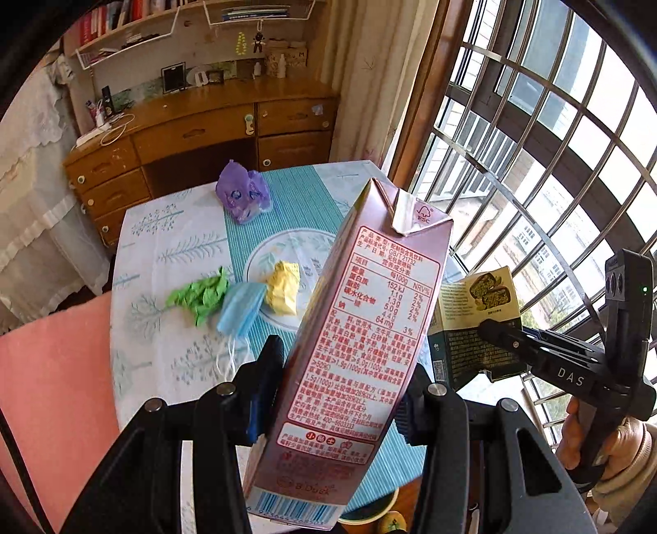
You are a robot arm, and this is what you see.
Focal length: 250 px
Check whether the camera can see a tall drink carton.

yes

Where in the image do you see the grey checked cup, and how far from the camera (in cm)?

This image doesn't seem to have a grey checked cup in it.

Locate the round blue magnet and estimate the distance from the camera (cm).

I don't see a round blue magnet.

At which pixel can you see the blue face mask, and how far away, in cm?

<242, 308>, 33 centimetres

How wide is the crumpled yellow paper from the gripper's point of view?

4 centimetres

